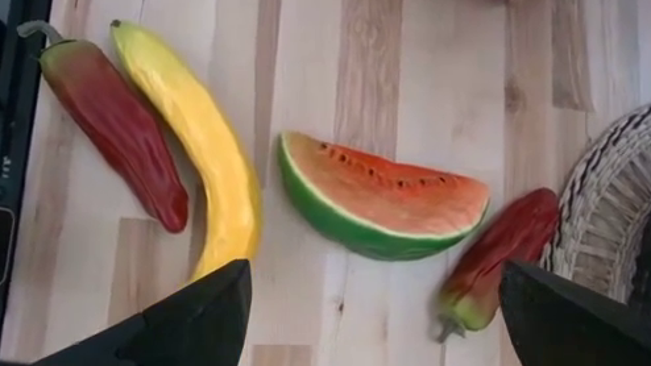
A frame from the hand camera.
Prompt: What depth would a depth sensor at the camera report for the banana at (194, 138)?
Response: ~25.1 centimetres.

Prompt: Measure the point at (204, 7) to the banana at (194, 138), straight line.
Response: ~10.8 centimetres.

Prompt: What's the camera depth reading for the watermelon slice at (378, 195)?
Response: ~26.8 centimetres.

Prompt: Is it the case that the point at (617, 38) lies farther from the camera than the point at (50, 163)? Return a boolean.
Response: True

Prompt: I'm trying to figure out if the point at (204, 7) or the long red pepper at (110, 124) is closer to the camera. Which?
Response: The long red pepper at (110, 124).

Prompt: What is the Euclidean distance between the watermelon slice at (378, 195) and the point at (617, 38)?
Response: ~27.6 centimetres.

